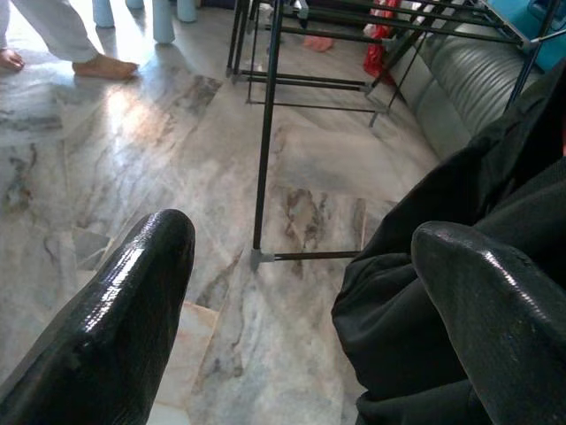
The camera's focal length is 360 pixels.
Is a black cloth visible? Yes
